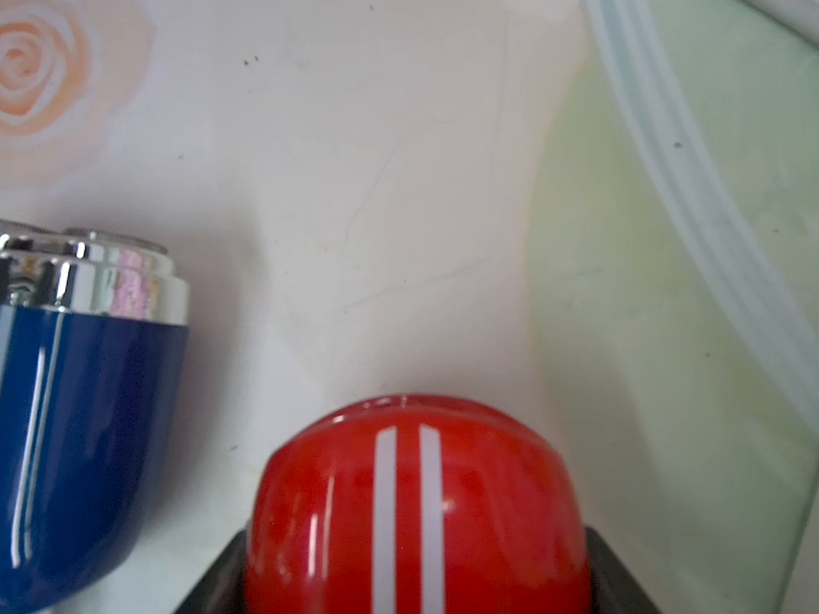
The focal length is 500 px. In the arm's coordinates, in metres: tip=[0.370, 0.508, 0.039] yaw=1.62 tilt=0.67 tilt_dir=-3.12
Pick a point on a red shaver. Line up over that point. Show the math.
Red shaver: at (411, 517)
Where the gripper would land: (418, 551)
Offset right in the picture ≈ -0.001 m
Offset up in the picture ≈ 0.012 m
Picture right, in the arm's axes = (cos(yaw), sin(yaw)) = (cos(1.62), sin(1.62)) = (-0.049, 0.999)
Picture up, in the arm's axes = (-sin(yaw), cos(yaw)) = (-0.999, -0.049)
Move = offset right × picture right + offset up × picture up = -0.001 × (-0.049, 0.999) + 0.012 × (-0.999, -0.049) = (-0.012, -0.002) m
Target = tip + move = (0.370, 0.508) + (-0.012, -0.002) = (0.358, 0.506) m
Distance to move = √((-0.012)² + (-0.002)²) = 0.012 m
Lined up to begin with (within 0.02 m)? 0.012 < 0.02, so yes
